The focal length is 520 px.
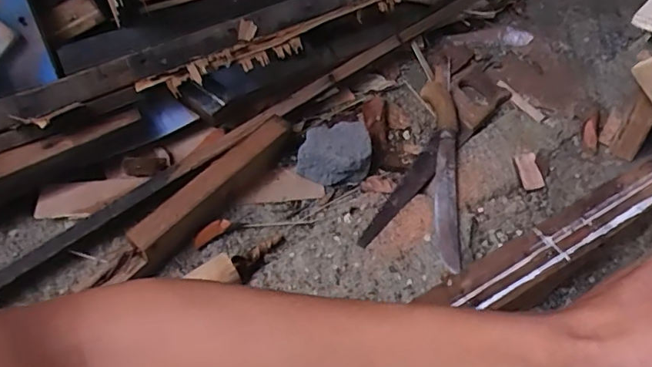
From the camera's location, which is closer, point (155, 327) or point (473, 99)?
point (155, 327)

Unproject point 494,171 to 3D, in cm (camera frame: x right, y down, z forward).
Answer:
(26.7, -2.0, 82.1)

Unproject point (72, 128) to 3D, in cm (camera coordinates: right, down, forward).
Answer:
(-37.0, -8.2, 77.1)

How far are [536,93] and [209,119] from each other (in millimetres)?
567

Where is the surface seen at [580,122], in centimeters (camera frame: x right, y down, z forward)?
(43.1, -10.3, 86.9)

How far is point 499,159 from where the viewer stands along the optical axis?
83.3cm

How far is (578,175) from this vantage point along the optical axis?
0.821 meters

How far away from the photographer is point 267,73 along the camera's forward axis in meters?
0.849

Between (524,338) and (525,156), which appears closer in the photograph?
(524,338)

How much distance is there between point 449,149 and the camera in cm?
82.8

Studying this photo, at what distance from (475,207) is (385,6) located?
14.51 inches

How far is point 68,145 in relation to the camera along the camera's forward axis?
2.505 feet

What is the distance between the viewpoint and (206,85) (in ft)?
2.669

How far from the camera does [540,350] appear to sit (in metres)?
0.270

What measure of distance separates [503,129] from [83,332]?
2.478 ft

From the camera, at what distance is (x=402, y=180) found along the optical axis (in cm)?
81.5

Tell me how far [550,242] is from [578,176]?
0.724 feet

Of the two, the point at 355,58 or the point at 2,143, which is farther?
the point at 355,58

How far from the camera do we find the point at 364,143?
2.654 ft

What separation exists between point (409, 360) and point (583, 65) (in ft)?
2.878

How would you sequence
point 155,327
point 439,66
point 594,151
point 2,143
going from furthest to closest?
point 439,66, point 594,151, point 2,143, point 155,327

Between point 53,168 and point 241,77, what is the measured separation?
0.306m

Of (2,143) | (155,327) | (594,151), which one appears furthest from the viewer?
(594,151)
